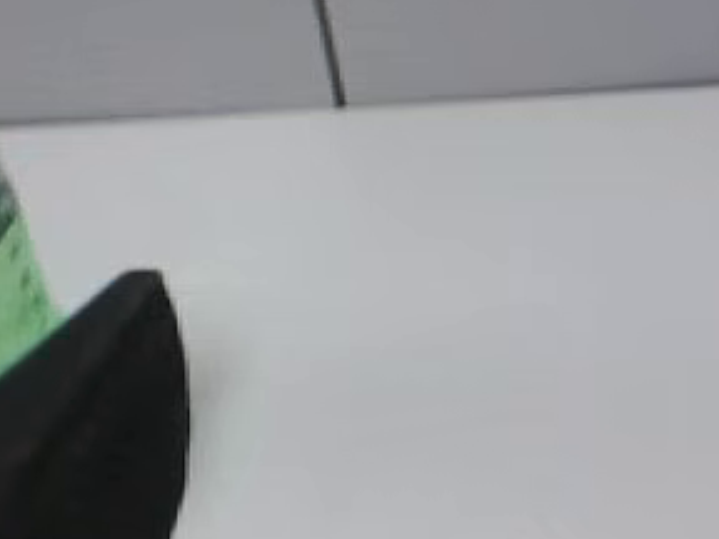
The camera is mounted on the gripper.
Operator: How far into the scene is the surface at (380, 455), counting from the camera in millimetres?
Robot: 388 mm
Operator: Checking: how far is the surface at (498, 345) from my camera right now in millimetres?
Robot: 410 mm
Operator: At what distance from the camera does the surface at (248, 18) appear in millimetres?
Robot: 494 mm
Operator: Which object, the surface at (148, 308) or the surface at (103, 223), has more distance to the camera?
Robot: the surface at (103, 223)
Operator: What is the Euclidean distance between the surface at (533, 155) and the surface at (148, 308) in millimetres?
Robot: 375 mm
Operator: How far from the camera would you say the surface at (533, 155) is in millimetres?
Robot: 475 mm
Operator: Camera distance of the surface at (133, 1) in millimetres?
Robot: 494 mm
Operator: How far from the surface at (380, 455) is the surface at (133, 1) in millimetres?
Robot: 217 mm
